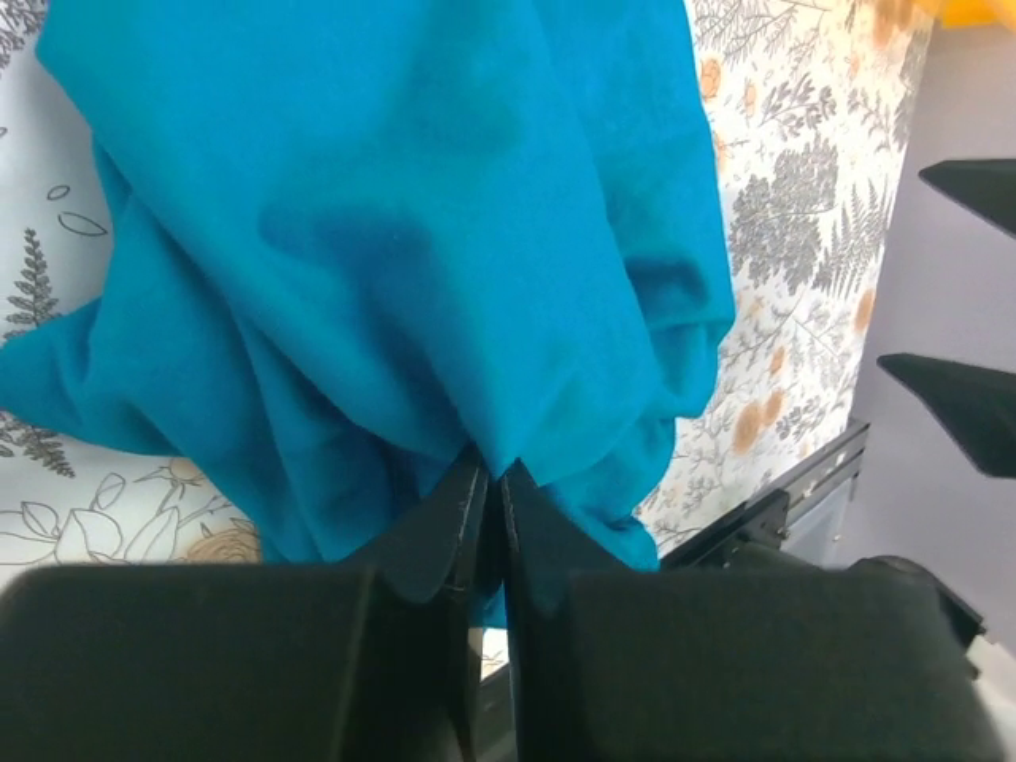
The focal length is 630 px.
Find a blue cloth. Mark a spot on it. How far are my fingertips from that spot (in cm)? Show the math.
Where the fingertips would meet: pixel (489, 462), depth ≈ 14.9 cm
Blue cloth: pixel (418, 229), depth ≈ 12.7 cm
Ahead = object depth - fingertip depth = 12.7 - 14.9 = -2.2 cm
Right of the fingertips ≈ -1.4 cm
Down from the fingertips ≈ -5.0 cm
Straight-line distance = √(ahead² + right² + down²) = √((-2.2)² + (-1.4)² + (-5.0)²) = 5.6 cm
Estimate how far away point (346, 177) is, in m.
0.14
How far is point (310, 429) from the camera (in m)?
0.14
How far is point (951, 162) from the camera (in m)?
0.26
